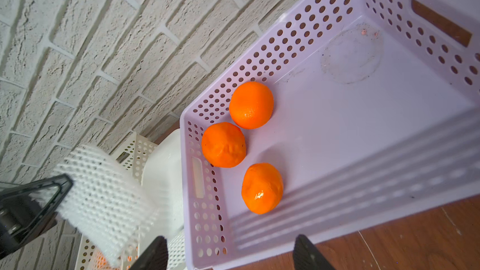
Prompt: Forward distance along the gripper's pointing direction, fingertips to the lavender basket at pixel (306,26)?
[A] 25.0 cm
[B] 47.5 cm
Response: A

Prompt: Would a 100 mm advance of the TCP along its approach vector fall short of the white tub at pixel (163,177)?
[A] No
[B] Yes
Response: B

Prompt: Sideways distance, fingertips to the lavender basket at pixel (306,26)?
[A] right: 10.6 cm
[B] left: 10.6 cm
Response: A

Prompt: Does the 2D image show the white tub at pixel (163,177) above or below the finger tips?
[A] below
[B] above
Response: B

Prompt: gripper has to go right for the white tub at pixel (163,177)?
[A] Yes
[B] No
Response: B

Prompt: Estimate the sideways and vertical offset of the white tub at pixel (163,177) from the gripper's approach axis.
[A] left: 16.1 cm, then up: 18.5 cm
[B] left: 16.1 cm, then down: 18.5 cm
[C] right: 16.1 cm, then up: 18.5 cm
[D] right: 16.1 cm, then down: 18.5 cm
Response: B

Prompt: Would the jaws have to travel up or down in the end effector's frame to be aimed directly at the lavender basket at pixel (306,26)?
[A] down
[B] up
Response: B

